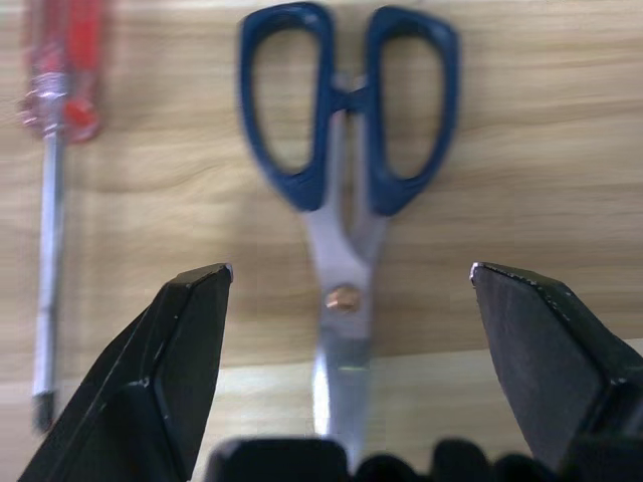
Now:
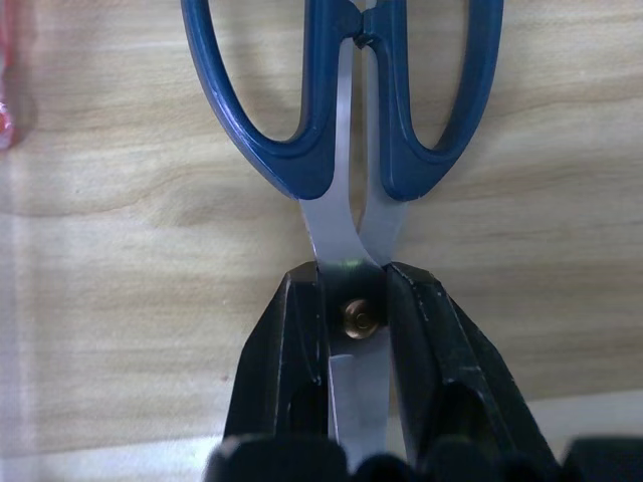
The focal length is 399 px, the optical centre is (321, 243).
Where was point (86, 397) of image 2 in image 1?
hidden
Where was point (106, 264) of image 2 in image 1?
[154, 229]
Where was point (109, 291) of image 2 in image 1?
[153, 250]
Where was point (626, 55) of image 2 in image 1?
[554, 90]
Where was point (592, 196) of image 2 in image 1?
[529, 192]
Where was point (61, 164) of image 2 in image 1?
[126, 154]
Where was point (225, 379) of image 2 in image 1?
[239, 322]
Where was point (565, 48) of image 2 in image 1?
[508, 83]
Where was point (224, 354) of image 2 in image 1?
[239, 303]
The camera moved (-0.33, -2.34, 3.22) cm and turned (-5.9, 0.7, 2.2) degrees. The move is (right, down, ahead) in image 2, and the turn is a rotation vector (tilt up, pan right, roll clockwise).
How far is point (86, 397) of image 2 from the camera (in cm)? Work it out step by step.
Match in image 1: hidden, so can't triangulate
Depth by eye ≈ 11.0 cm
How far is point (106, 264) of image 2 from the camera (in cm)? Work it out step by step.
Match in image 1: (154, 229)
Lens distortion: small
Without the rotation = (154, 229) rotated by (5.9, -0.7, -2.2) degrees = (146, 194)
Shift in y = 194 - 264 = -70 px
Pixels from centre = 194 - 243 = -49 px
Depth = (focal length · move down - pixels from centre · move ahead) / shift = (399 · (-2.34) - (-49) · 3.22) / (-70) = (-933.66 - (-157.78)) / (-70) = -775.88 / (-70) = 11.1 cm
